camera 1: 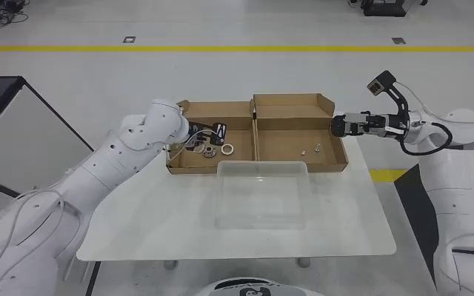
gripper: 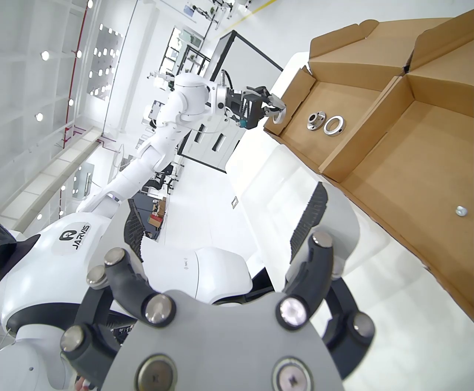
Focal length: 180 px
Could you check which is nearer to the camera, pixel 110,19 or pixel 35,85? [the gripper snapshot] pixel 35,85
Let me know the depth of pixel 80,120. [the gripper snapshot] 18.4 ft
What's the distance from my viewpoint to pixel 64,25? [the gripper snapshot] 11.8 ft
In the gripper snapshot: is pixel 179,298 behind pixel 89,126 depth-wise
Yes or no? no
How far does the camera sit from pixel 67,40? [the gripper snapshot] 13.0 ft
